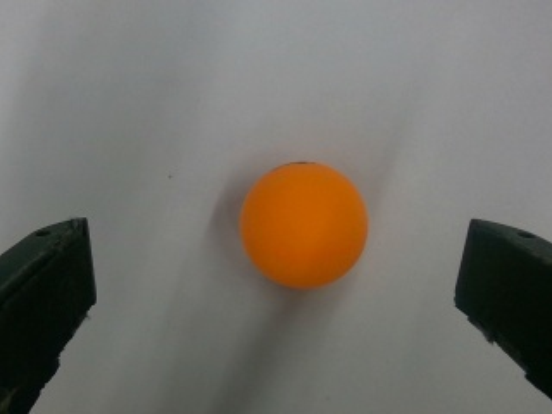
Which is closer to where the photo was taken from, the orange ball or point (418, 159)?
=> The orange ball, by the look of it.
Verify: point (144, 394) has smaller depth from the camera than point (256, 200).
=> No.
